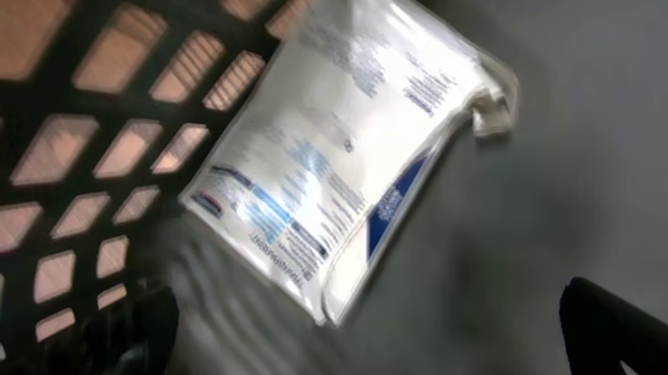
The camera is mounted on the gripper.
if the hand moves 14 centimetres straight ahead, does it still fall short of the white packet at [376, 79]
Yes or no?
No
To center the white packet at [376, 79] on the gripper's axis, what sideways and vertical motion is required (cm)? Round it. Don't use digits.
Right: zero centimetres, up: four centimetres
